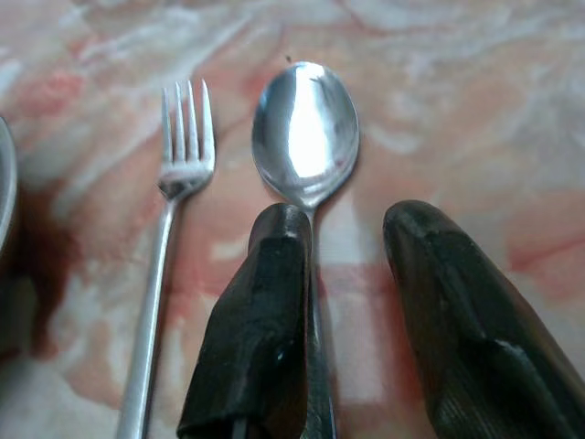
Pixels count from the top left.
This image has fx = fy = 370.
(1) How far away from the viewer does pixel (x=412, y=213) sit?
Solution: 0.085 m.
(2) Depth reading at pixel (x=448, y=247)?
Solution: 0.072 m.
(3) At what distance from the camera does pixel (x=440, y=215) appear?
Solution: 0.084 m.
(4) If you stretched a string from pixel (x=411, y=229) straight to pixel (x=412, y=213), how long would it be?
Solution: 0.005 m.
